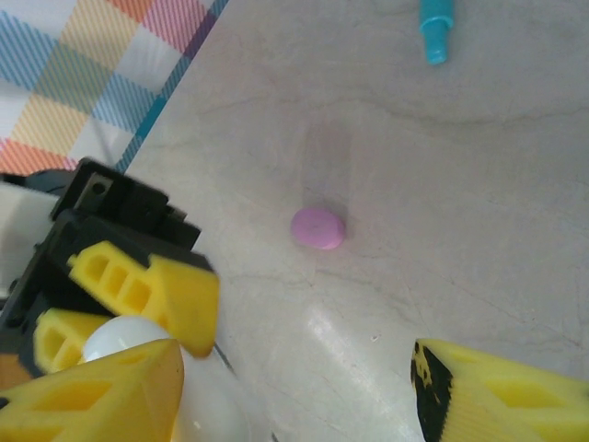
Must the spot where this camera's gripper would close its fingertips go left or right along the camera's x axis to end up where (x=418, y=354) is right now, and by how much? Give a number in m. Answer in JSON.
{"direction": "right", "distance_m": 0.030}

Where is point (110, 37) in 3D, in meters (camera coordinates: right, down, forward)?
(-0.280, -0.289, 0.560)

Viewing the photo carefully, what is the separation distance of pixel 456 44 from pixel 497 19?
0.040 meters

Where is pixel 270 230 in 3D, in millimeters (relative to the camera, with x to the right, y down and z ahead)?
(-25, 10, 450)

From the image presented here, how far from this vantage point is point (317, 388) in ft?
1.244

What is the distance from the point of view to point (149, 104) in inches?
26.17

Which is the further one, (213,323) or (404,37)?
(404,37)

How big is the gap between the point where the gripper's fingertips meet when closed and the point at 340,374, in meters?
0.304

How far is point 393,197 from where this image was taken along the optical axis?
1.218ft

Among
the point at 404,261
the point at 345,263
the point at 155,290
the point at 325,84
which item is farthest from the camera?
the point at 325,84

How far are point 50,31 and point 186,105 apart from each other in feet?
0.675

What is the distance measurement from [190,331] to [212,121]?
0.471 m

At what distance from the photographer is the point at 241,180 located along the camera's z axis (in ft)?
1.617

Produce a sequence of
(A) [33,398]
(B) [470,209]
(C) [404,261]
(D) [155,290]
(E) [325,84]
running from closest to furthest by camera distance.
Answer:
(A) [33,398] < (D) [155,290] < (B) [470,209] < (C) [404,261] < (E) [325,84]

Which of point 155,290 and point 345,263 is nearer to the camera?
point 155,290

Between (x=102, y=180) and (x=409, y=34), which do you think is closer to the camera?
(x=102, y=180)

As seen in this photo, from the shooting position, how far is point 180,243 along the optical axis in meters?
0.190

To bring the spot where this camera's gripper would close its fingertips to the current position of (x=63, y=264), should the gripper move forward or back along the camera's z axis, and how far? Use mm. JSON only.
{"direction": "forward", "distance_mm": 53}

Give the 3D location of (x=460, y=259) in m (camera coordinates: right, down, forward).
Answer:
(0.154, 0.033, 0.326)

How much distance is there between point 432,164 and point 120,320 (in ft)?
1.064

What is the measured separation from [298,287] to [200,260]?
26.6 centimetres

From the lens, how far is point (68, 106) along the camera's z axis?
58.4cm

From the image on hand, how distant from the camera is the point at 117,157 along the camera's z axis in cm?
69.1

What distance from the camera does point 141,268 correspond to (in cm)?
13.4

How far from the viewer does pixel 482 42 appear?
1.144 ft

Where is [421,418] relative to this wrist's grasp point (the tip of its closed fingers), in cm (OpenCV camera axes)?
(3.0, 1.3, -0.5)

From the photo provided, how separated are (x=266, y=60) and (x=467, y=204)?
339 millimetres
